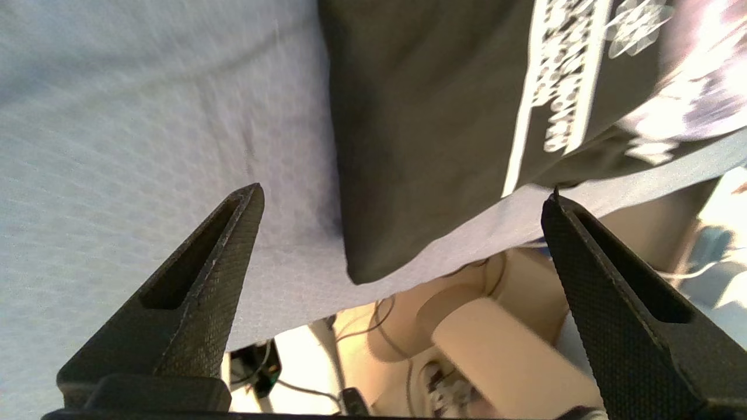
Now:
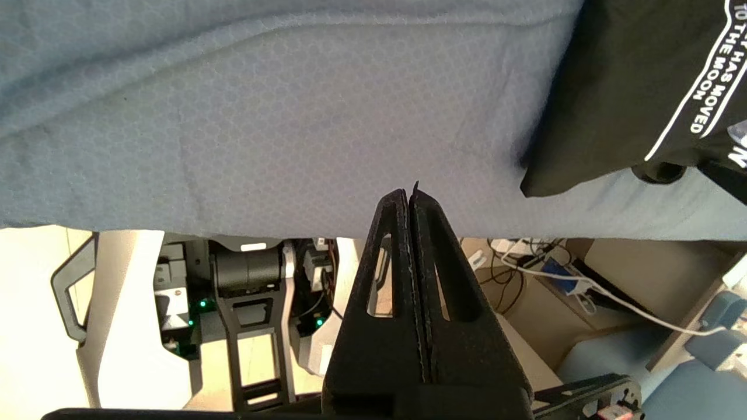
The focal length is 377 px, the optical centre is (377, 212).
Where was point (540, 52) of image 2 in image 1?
[283, 90]
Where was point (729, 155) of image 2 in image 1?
[629, 151]
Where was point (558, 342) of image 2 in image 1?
[553, 311]
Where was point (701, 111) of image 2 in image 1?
[551, 121]
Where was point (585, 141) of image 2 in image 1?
[396, 203]
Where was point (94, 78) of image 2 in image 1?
out of view
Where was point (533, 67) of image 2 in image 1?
[284, 114]
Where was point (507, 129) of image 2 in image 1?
[294, 201]
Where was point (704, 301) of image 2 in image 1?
[686, 242]
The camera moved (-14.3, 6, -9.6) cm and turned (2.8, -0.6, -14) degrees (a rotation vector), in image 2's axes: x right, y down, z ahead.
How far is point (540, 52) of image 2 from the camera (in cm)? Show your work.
Match in image 1: (283, 90)
Lens distortion: small
With the camera's turn undone = (283, 90) rotated by (-2.8, 0.6, 14) degrees = (318, 92)
Parallax in x = 318 − 540 = -222 px
Pixels from centre = 318 − 377 = -59 px
Depth = (focal length × move right − pixels from centre × move ahead) / parallax = (377 × (-14.3) − (-59) × (-9.6)) / (-222) = (-5391.1 − 566.4) / (-222) = -5957.5 / (-222) = 26.8 cm
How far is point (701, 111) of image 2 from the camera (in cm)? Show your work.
Match in image 1: (551, 121)
Lens distortion: small
With the camera's turn undone = (551, 121) rotated by (-2.8, 0.6, 14) degrees = (569, 185)
Parallax in x = 569 − 701 = -132 px
Pixels from centre = 569 − 377 = 192 px
Depth = (focal length × move right − pixels from centre × move ahead) / parallax = (377 × (-14.3) − 192 × (-9.6)) / (-132) = (-5391.1 − (-1843.2)) / (-132) = -3547.9 / (-132) = 26.9 cm
